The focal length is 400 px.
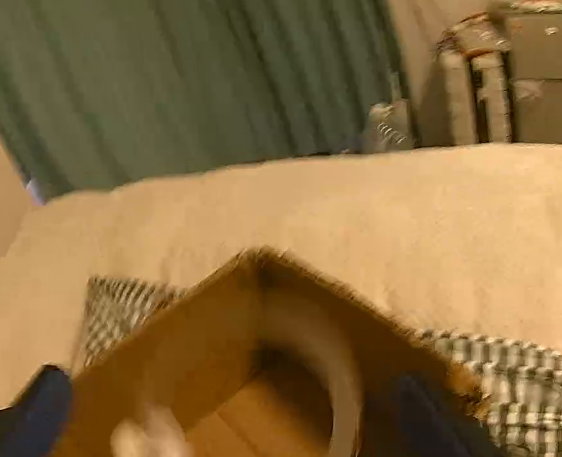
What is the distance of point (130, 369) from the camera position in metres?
0.290

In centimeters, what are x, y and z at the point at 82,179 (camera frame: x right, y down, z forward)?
(-66.6, -17.7, 121.8)

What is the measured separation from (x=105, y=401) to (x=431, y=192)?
1.452ft

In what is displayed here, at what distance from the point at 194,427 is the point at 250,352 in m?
0.098

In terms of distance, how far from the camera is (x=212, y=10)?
1.983m

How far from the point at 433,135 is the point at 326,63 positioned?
0.733 metres

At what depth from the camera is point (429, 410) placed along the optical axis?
8.6cm

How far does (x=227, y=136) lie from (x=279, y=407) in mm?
1871

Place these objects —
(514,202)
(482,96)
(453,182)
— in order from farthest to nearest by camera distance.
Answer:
(482,96)
(453,182)
(514,202)

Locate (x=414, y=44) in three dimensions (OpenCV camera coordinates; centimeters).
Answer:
(72.0, -97.0, 184.8)

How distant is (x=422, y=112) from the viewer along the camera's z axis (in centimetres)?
206.0

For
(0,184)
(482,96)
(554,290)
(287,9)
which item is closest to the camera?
(554,290)

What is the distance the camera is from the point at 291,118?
240.8 cm

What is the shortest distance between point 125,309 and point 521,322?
494mm

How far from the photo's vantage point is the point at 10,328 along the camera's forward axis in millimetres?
489

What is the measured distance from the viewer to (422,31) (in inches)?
70.29

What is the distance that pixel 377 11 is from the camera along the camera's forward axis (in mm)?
1843

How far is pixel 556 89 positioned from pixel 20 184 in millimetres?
2048

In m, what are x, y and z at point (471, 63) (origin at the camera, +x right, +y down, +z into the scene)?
(0.816, -0.701, 1.438)

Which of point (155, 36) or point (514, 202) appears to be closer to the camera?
point (514, 202)

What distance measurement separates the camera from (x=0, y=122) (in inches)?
37.53

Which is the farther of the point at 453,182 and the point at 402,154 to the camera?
the point at 402,154

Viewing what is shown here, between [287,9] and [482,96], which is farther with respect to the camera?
[287,9]
